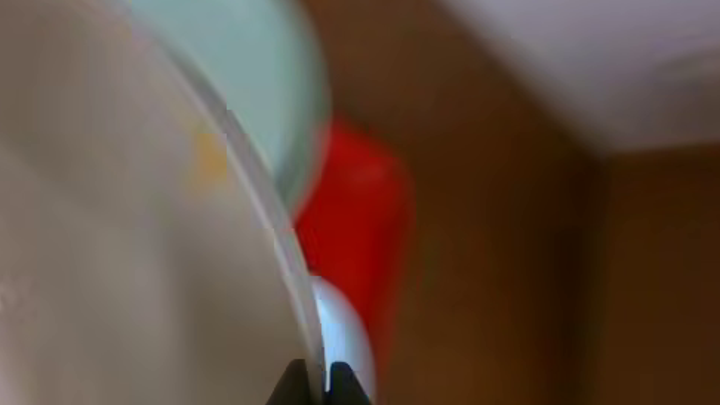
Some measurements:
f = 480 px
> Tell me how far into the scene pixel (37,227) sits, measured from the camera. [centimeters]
Approximately 12.4 cm.
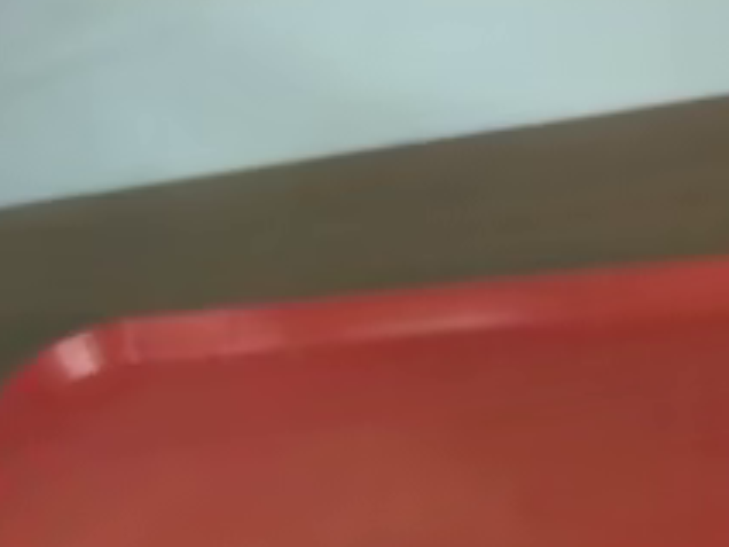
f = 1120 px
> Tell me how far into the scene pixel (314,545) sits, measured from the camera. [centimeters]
Approximately 38.8 cm.
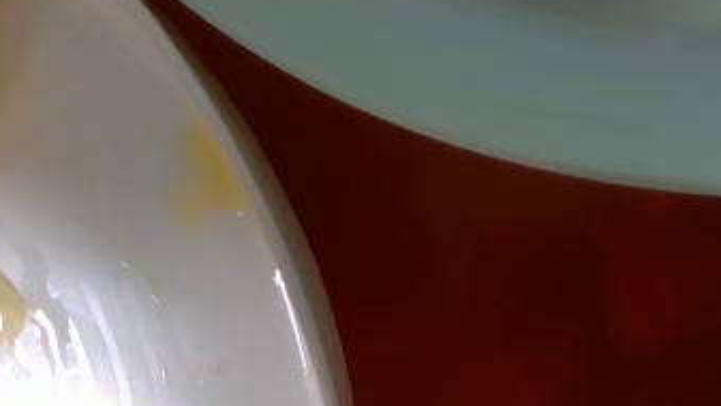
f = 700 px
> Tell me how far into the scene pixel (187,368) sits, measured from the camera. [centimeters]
Approximately 10.7 cm.
